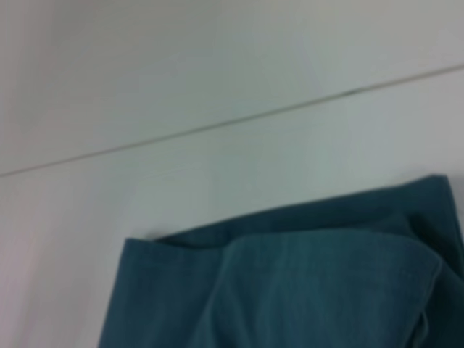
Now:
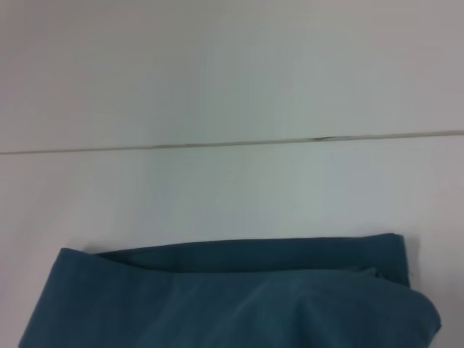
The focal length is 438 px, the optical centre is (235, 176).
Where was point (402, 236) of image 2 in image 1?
[445, 177]
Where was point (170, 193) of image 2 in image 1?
[213, 173]
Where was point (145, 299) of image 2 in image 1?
[205, 273]
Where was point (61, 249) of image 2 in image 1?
[125, 239]
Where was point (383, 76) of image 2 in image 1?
[407, 18]
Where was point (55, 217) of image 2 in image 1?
[115, 212]
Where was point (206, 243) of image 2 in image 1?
[254, 215]
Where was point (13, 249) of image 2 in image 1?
[84, 246]
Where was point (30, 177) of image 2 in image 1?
[88, 179]
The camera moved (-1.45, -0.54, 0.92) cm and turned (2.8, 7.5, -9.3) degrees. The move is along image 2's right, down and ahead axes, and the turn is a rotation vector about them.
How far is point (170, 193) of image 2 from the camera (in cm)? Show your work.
Match in image 1: (213, 173)
Lens distortion: small
Without the rotation = (213, 173) rotated by (-2.8, -7.5, 9.3) degrees = (154, 186)
Parallax in x = 154 - 170 = -16 px
Pixels from centre = 154 - 235 = -81 px
Depth = (focal length × move right - pixels from centre × move ahead) / parallax = (438 × (-1.45) - (-81) × 0.92) / (-16) = (-635.1 - (-74.52)) / (-16) = -560.58 / (-16) = 35.0 cm
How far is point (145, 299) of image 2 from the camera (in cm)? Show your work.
Match in image 1: (205, 273)
Lens distortion: small
Without the rotation = (205, 273) rotated by (-2.8, -7.5, 9.3) degrees = (128, 287)
Parallax in x = 128 - 145 = -17 px
Pixels from centre = 128 - 235 = -107 px
Depth = (focal length × move right - pixels from centre × move ahead) / parallax = (438 × (-1.45) - (-107) × 0.92) / (-17) = (-635.1 - (-98.44)) / (-17) = -536.66 / (-17) = 31.6 cm
